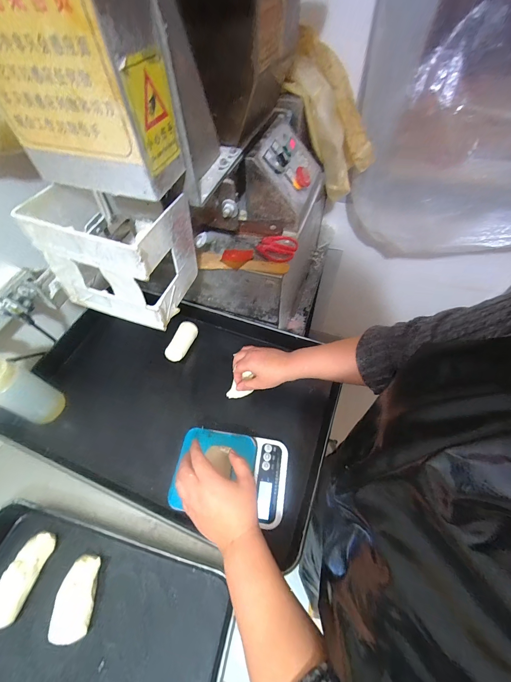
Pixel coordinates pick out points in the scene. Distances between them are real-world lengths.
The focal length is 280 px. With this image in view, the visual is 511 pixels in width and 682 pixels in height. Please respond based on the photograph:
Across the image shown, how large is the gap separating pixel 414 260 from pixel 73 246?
110.9 centimetres

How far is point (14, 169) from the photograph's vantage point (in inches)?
18.05

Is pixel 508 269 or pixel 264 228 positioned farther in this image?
pixel 508 269

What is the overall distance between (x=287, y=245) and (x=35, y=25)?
41.5 centimetres

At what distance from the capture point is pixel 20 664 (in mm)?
370

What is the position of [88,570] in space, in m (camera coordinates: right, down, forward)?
(-0.241, 0.331, 0.405)

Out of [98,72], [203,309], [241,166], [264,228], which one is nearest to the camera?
[98,72]

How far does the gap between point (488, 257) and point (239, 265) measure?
96.4cm

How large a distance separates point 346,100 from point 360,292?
29.70 inches

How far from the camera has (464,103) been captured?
626 millimetres

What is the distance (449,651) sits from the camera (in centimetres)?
15.2

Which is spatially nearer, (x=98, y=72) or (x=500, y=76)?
(x=98, y=72)

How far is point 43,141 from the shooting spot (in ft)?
1.00

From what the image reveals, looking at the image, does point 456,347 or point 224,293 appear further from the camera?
point 224,293

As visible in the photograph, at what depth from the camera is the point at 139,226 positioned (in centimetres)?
43.7

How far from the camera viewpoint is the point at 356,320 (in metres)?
1.40

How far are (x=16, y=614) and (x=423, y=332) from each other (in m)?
0.68

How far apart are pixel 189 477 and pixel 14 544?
13.59 inches

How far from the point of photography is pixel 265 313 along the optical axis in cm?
61.1

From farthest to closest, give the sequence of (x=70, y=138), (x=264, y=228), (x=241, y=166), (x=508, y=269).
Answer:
(x=508, y=269)
(x=264, y=228)
(x=241, y=166)
(x=70, y=138)

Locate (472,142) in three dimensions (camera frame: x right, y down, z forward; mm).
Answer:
(524, -480, 677)

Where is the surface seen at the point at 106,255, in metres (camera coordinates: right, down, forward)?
(-0.171, -0.098, 0.323)

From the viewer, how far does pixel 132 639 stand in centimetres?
38.3
